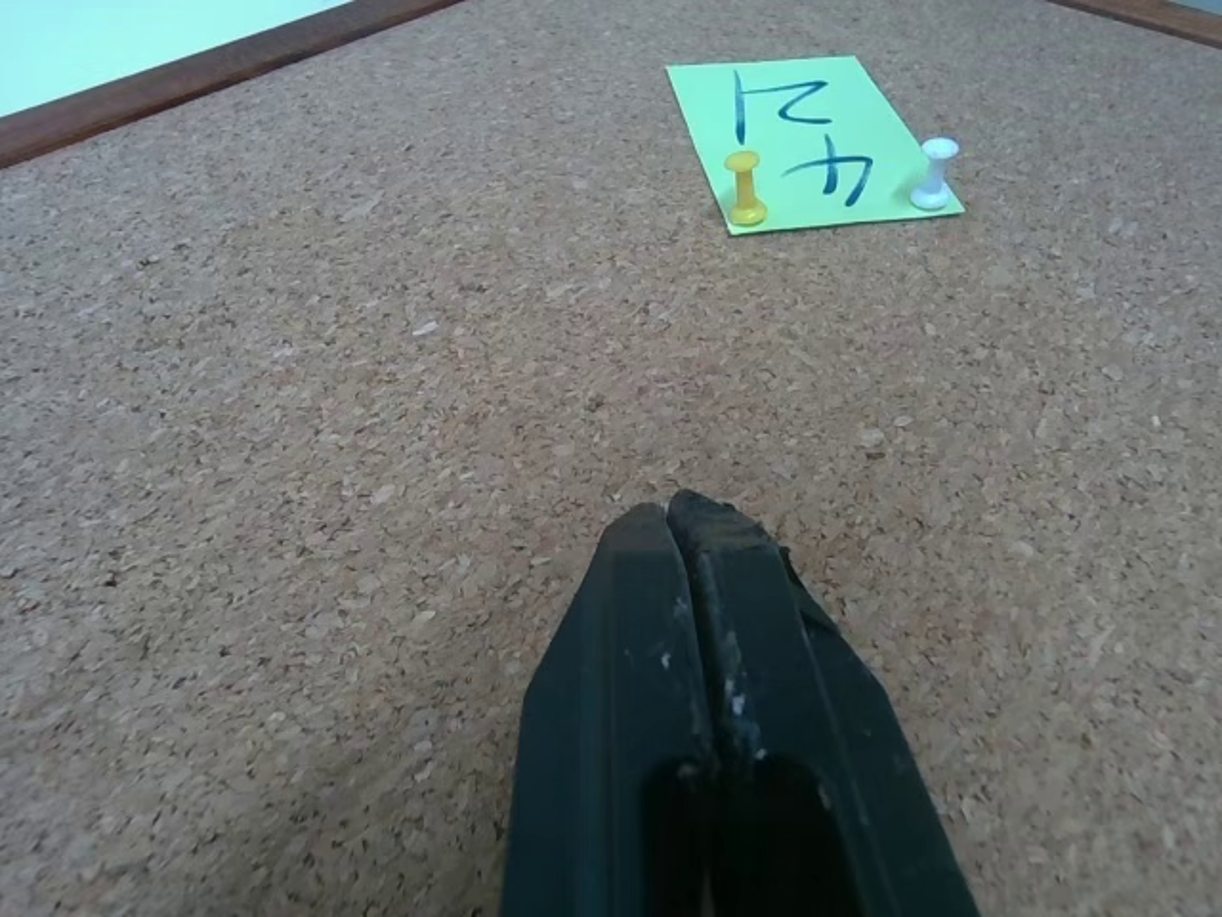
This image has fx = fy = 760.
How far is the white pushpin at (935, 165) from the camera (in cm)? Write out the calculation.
True size: about 1.4 cm
Opposite edges: (928, 208), (940, 138)
Size in pixels = sqrt((940 - 928)^2 + (208 - 138)^2) = 71 px
Depth = focal length * true size / size in pixels = 760 * 1.4 / 71 = 15.0 cm
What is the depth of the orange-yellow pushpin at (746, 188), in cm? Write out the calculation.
True size: about 1.4 cm
Opposite edges: (742, 151), (750, 223)
Size in pixels = sqrt((750 - 742)^2 + (223 - 151)^2) = 72 px
Depth = focal length * true size / size in pixels = 760 * 1.4 / 72 = 14.8 cm
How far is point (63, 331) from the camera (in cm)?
13.4
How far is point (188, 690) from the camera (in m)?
0.094
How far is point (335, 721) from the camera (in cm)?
9.2
